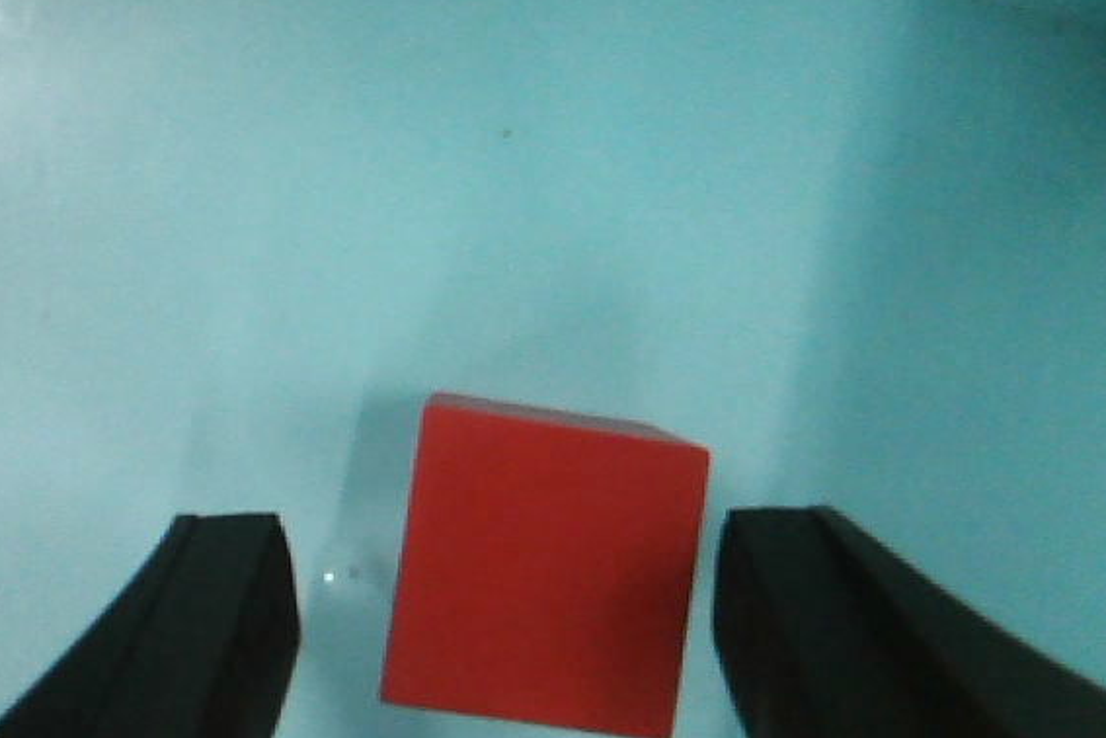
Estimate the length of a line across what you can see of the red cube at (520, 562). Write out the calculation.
True size ≈ 3.6 cm
Opposite edges: (404, 546), (691, 587)
Apparent size = √((691 - 404)² + (587 - 546)²) = 290 px
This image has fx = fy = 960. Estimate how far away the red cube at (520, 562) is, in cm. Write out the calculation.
Depth = focal length × true size / apparent size = 960 × 3.6 / 290 = 11.9 cm
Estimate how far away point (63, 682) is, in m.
0.083
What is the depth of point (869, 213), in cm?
16.6
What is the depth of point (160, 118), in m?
0.160
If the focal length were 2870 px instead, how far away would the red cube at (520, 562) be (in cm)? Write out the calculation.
Depth = focal length × true size / apparent size = 2870 × 3.6 / 290 = 35.6 cm
